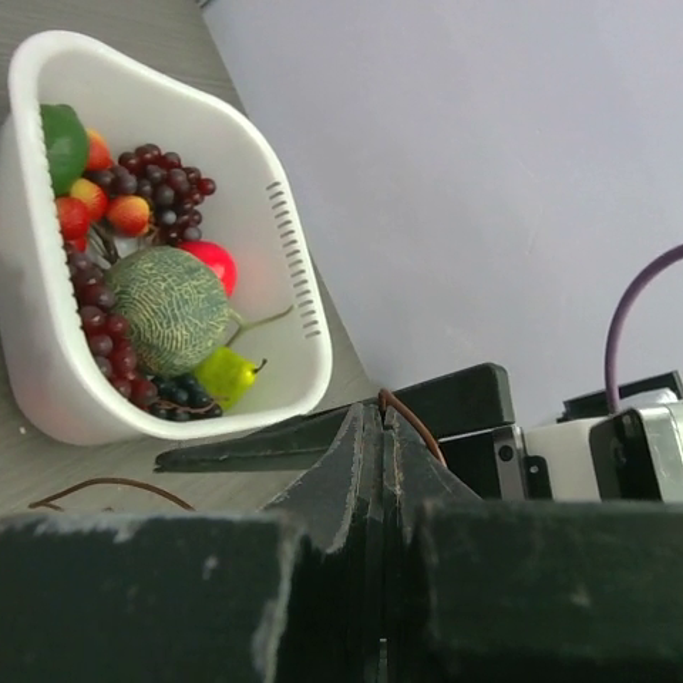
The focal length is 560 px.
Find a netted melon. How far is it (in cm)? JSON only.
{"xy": [171, 299], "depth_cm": 48.0}
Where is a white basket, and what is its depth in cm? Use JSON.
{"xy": [121, 98], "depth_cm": 51.4}
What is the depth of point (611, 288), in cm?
77.1
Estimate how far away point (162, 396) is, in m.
0.50
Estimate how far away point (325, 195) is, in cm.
90.3
